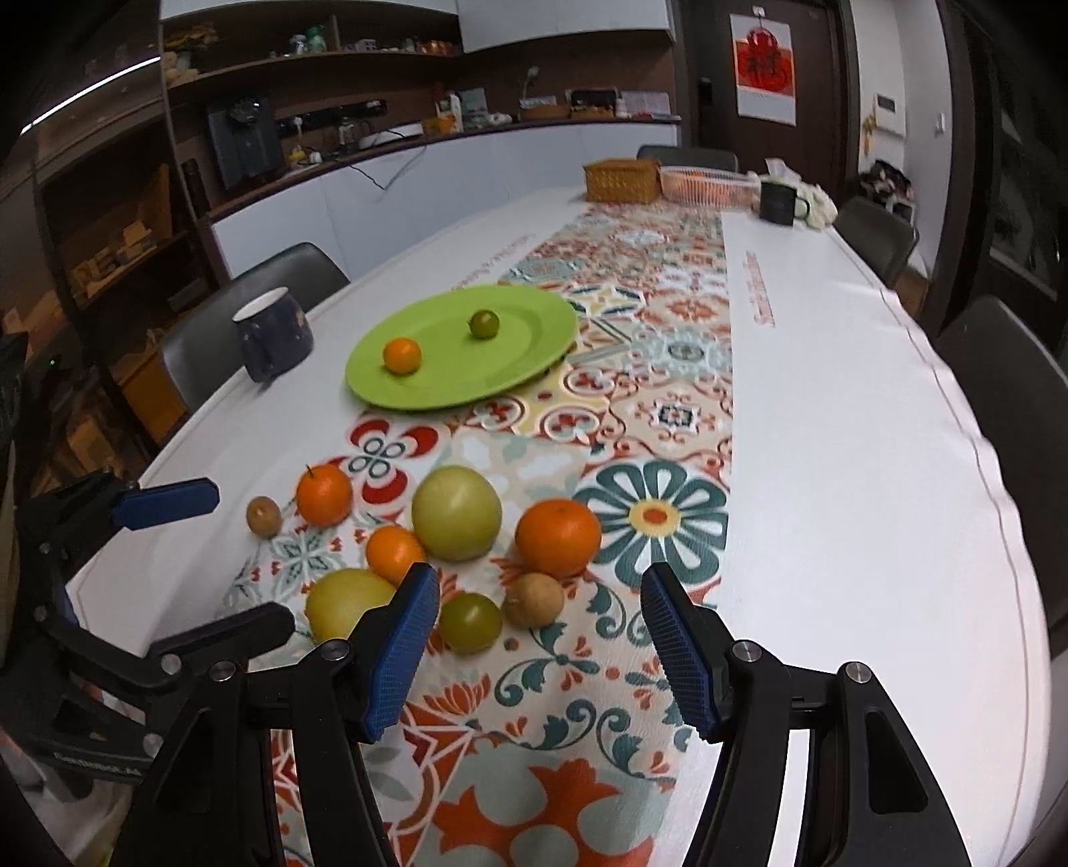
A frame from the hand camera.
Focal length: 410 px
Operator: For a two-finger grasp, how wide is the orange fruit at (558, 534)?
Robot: 4.0 centimeters
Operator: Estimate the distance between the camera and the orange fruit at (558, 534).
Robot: 18.6 centimeters
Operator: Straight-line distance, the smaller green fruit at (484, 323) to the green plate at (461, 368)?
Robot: 5.0 centimeters
